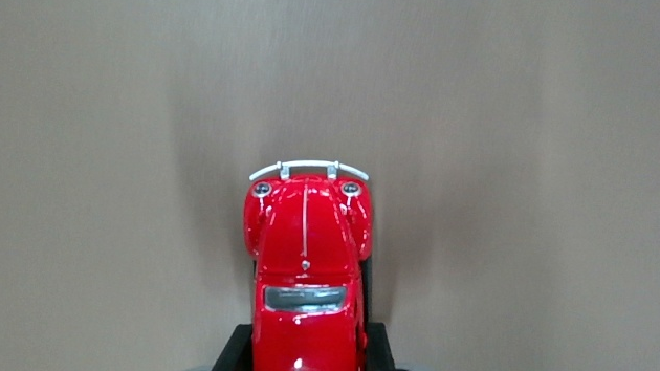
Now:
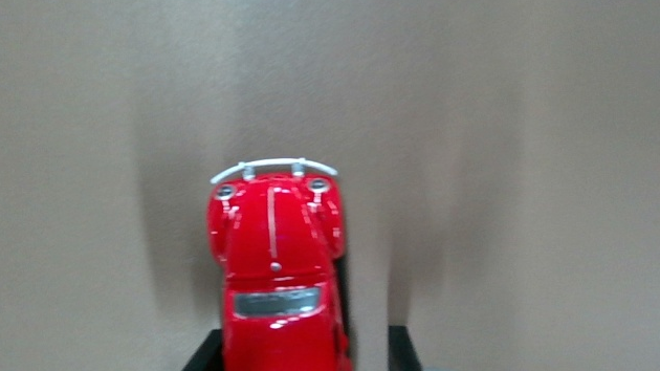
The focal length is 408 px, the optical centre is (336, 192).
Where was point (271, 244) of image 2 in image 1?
moved
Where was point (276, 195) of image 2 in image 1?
moved
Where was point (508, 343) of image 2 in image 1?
out of view
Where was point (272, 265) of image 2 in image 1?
moved
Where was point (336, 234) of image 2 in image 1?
moved
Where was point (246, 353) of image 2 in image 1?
moved
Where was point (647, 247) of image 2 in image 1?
out of view
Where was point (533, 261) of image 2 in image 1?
out of view
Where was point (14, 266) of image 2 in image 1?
out of view
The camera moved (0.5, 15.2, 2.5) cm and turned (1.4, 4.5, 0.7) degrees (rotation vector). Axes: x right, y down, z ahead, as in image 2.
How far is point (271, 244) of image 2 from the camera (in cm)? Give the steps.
In image 1: it moved, so can't triangulate
Estimated depth ≈ 12.3 cm
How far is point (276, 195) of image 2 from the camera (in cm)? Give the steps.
In image 1: it moved, so can't triangulate
Estimated depth ≈ 12.5 cm
